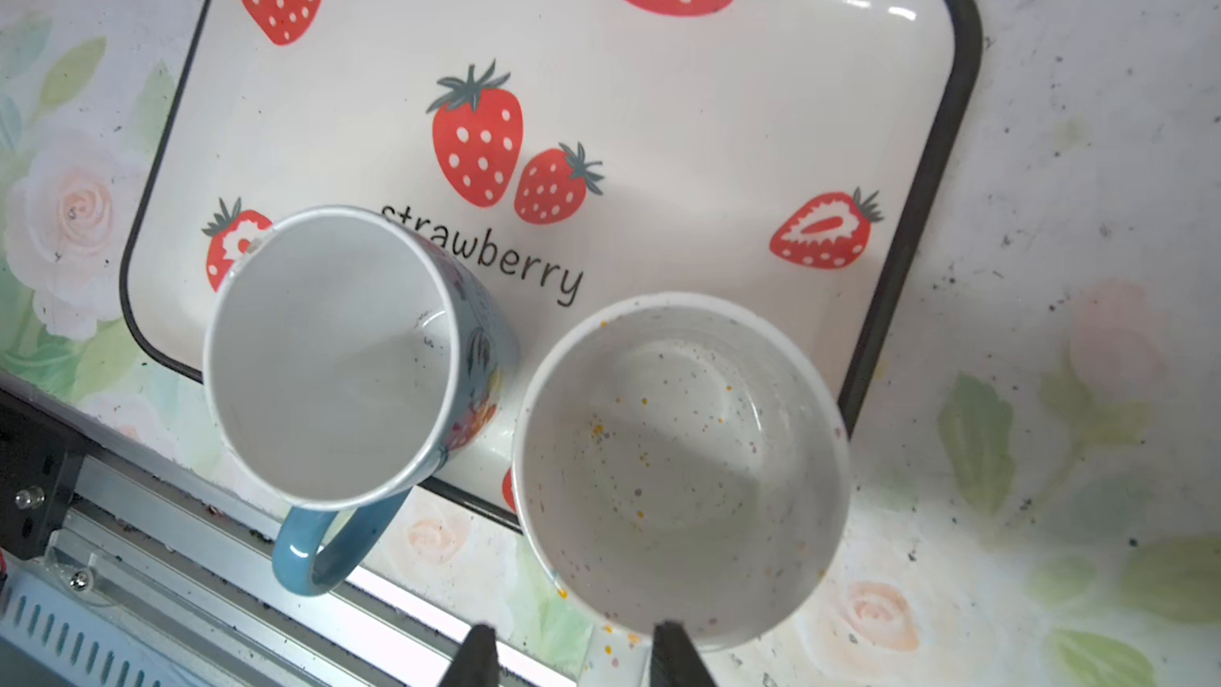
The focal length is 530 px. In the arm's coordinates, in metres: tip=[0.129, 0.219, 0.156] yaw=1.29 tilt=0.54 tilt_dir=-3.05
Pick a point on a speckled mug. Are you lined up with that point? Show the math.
Speckled mug: at (680, 441)
Where the gripper would land: (635, 481)
Error right in the image ≈ 0.019 m
Error up in the image ≈ 0.016 m
Image right, in the arm's axes = (cos(yaw), sin(yaw)) = (cos(1.29), sin(1.29)) = (0.277, 0.961)
Image up, in the arm's axes = (-sin(yaw), cos(yaw)) = (-0.961, 0.277)
Move = error right * image right + error up * image up = 0.019 * (0.277, 0.961) + 0.016 * (-0.961, 0.277) = (-0.010, 0.023) m
Goal = tip + move = (0.129, 0.219) + (-0.010, 0.023) = (0.119, 0.242) m
Length of the move = sqrt((-0.010)^2 + 0.023^2) = 0.025 m
Lined up (within 0.02 m)? 0.025 >= 0.02, so no
